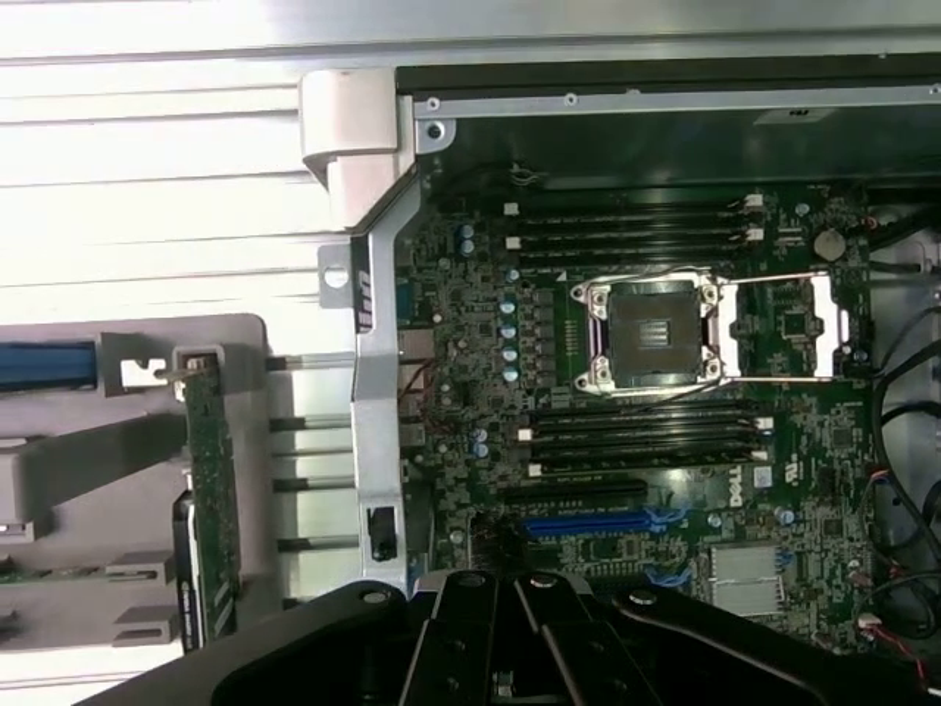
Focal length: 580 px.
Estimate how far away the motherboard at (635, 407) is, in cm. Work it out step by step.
Physical span: about 24.2 cm
Edge pixels: (635, 191), (635, 575)
Span in the image = 575 - 191 = 384 px
Depth = focal length * physical span / span in the image = 580 * 24.2 / 384 = 36.6 cm
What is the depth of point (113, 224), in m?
0.370
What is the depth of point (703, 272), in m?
0.359
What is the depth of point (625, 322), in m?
0.360
